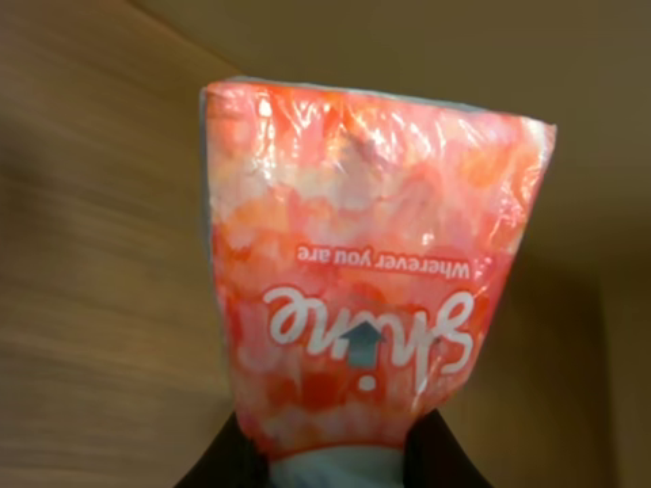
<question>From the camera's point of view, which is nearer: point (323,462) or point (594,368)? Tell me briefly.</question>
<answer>Weighing point (323,462) against point (594,368) for camera distance, the nearer is point (323,462).</answer>
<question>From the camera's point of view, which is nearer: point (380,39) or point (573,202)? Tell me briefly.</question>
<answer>Weighing point (380,39) against point (573,202) for camera distance, the nearer is point (380,39).</answer>
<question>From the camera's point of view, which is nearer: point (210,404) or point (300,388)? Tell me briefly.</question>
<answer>Weighing point (210,404) against point (300,388) for camera distance, the nearer is point (300,388).</answer>
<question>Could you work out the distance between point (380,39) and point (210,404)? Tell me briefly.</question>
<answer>The vector from point (380,39) to point (210,404) has a length of 16.8 inches.</answer>
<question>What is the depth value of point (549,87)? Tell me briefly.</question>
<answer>Point (549,87) appears at a camera distance of 19.4 inches.</answer>
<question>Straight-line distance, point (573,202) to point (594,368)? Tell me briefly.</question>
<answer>From point (573,202) to point (594,368) it is 16.4 inches.</answer>
